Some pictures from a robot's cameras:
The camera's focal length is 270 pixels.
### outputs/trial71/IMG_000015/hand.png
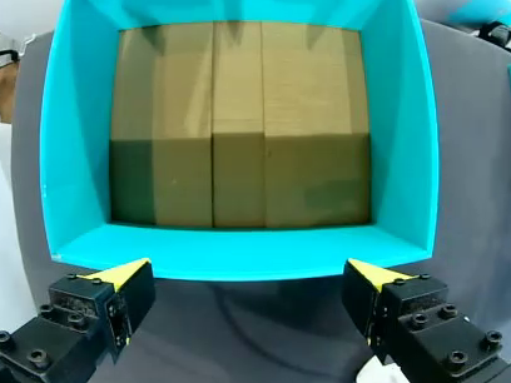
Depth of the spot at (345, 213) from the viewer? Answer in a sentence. Measured from the camera, the spot at (345, 213) is 34.0cm away.
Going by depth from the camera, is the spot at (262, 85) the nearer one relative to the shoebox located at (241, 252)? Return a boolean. false
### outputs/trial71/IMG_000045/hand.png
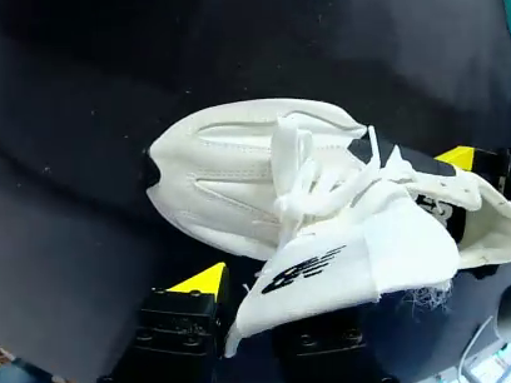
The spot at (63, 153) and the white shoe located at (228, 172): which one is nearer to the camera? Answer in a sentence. The nearer to the camera, of the spot at (63, 153) and the white shoe located at (228, 172), is the white shoe located at (228, 172).
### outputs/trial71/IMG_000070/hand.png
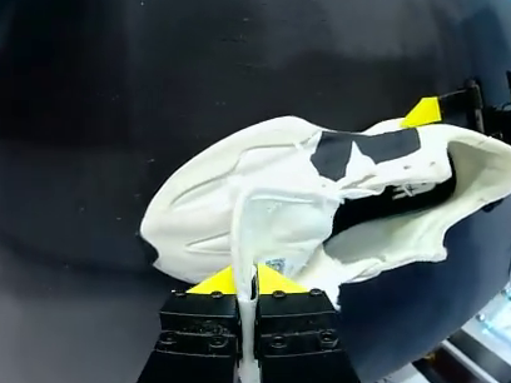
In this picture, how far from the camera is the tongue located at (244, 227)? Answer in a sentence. From the lens, the tongue located at (244, 227) is about 11.9cm away.
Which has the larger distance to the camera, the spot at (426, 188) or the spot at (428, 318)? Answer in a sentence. Of the pair the spot at (426, 188) and the spot at (428, 318), the one farther out is the spot at (428, 318).
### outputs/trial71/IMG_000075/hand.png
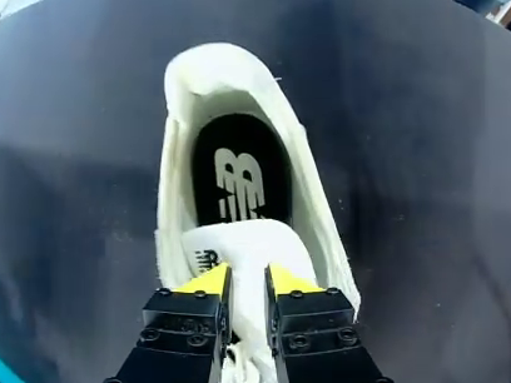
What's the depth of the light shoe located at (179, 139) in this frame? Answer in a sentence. The distance between the lens and the light shoe located at (179, 139) is 12.7cm.
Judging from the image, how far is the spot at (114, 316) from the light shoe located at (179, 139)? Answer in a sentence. A straight line from the spot at (114, 316) to the light shoe located at (179, 139) would be 18.7cm long.
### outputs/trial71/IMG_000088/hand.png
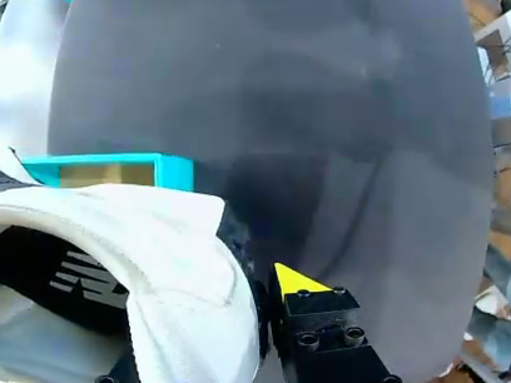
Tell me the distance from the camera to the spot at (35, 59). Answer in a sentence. Measured from the camera, the spot at (35, 59) is 71.6cm away.
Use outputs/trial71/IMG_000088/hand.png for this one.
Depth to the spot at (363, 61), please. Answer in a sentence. From the lens, the spot at (363, 61) is about 40.8cm away.
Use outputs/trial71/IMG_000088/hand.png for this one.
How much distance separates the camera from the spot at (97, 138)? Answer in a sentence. The camera sees the spot at (97, 138) at a depth of 42.7cm.
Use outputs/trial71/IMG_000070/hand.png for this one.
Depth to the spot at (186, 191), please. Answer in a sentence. In camera coordinates, the spot at (186, 191) has a depth of 15.2cm.
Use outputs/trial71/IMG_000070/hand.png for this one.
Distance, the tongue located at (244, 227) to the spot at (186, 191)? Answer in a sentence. The distance from the tongue located at (244, 227) to the spot at (186, 191) is 5.2cm.
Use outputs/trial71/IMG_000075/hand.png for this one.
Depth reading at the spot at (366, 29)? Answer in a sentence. Looking through the camera, the spot at (366, 29) is about 22.1cm away.
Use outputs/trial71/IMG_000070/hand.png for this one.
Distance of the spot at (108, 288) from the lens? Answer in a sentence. The camera's distance to the spot at (108, 288) comes out to 21.0cm.
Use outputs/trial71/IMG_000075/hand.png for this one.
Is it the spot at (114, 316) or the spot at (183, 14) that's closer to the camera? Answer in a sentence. The spot at (114, 316) and the spot at (183, 14) differ in depth, and the closer of them is the spot at (114, 316).
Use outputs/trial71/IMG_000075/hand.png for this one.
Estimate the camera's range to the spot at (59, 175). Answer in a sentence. As far as I can tell, the spot at (59, 175) is 22.4cm from the camera.
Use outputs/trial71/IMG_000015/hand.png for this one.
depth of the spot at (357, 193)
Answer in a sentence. The image puts the spot at (357, 193) at a depth of 33.8cm.
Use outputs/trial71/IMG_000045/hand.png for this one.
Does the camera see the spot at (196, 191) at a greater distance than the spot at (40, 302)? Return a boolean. false
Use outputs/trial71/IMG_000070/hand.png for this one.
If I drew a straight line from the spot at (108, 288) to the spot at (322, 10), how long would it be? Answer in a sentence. A straight line from the spot at (108, 288) to the spot at (322, 10) would be 32.5cm long.
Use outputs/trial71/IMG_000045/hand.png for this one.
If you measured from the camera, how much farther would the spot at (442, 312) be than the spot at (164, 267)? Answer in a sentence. Taking the spot at (164, 267) as the reference, the spot at (442, 312) is farther away by 8.5cm.
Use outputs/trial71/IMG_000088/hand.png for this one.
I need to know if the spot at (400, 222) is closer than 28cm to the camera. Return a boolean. false
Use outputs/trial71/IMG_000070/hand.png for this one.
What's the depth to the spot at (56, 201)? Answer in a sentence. The distance from the camera to the spot at (56, 201) is 18.6cm.
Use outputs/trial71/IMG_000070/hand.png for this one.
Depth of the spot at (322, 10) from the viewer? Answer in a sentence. Along the camera's viewing axis, the spot at (322, 10) is 19.3cm out.
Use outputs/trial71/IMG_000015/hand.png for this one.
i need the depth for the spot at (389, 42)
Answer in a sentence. Along the camera's viewing axis, the spot at (389, 42) is 24.0cm out.
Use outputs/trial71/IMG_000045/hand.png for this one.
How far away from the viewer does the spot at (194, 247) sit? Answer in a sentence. The distance from the camera to the spot at (194, 247) is 20.9cm.
